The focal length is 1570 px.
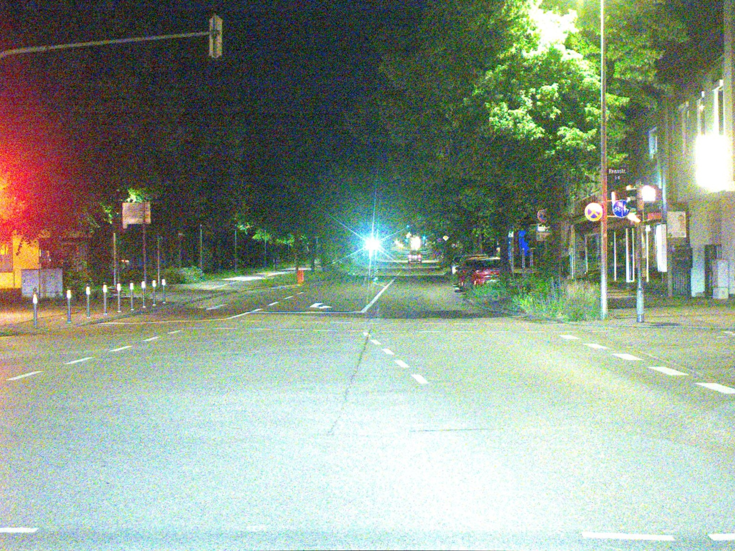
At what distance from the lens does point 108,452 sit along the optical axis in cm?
1201

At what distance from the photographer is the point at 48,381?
60.8ft

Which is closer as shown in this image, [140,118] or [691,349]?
[691,349]

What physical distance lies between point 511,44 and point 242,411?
2545cm

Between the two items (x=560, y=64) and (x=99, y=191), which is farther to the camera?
(x=99, y=191)

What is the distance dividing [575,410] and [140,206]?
4157cm

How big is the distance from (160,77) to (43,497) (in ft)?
170

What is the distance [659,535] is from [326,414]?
652 cm

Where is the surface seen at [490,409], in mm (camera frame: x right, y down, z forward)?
(1219, 1326, 15646)

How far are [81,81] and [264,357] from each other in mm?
35817

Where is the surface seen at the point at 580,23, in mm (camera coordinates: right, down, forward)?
(5240, -6143, 38629)

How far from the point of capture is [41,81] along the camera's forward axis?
199 feet

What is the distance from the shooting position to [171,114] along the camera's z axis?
60550 millimetres

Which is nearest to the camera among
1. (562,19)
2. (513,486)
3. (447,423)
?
(513,486)

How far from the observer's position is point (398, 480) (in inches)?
418

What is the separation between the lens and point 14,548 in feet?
26.8

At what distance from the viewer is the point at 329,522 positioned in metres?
8.87

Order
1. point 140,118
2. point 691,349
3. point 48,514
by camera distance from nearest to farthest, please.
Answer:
point 48,514
point 691,349
point 140,118

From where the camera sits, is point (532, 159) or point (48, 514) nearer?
point (48, 514)

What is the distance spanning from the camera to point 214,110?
2668 inches

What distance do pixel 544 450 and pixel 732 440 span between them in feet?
5.98

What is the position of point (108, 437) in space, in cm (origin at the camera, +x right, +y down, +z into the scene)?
(-214, 133, 1298)

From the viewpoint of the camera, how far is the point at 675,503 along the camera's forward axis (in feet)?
32.2
